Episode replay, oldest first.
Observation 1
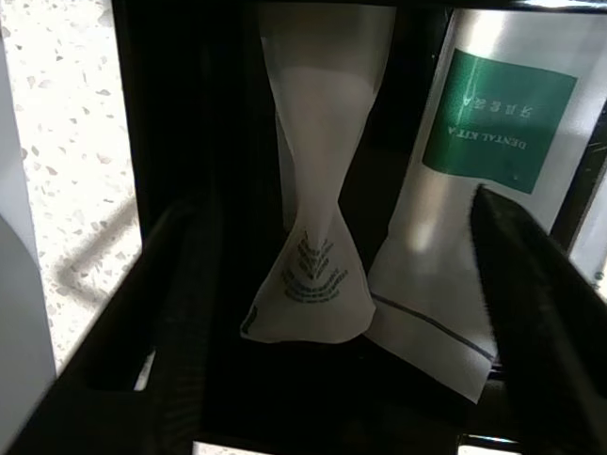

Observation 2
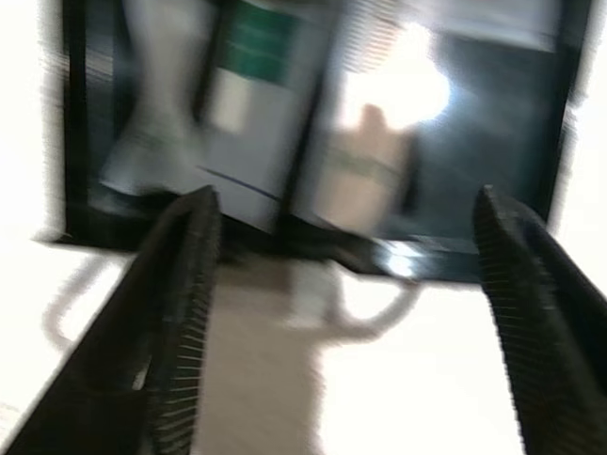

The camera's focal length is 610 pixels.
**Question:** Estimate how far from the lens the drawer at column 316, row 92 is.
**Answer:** About 25.6 centimeters from the camera.

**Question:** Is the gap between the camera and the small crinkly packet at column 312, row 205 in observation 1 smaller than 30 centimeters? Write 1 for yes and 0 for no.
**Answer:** 1

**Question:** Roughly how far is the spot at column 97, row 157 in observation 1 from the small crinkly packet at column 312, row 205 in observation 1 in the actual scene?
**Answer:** approx 8.2 centimeters

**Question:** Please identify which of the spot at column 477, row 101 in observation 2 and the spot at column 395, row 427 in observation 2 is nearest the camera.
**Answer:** The spot at column 477, row 101 in observation 2 is in front.

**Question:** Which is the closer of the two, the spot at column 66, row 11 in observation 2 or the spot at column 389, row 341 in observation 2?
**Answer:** The spot at column 66, row 11 in observation 2, it seems.

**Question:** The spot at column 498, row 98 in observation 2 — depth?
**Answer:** That's 25.6 centimeters.

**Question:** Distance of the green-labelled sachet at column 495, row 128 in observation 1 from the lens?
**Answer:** Approximately 14.3 centimeters.

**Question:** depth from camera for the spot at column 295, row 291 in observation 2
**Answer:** The depth is 29.9 centimeters.

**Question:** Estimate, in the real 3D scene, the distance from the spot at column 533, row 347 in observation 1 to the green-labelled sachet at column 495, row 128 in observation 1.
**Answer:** I get 6.1 centimeters.

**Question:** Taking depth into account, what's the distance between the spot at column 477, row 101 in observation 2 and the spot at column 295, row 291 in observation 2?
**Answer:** Just about 12.1 centimeters.

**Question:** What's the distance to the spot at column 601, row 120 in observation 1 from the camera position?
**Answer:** It's about 14.7 centimeters away.

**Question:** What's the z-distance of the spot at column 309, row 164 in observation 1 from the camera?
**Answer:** Roughly 15.1 centimeters.

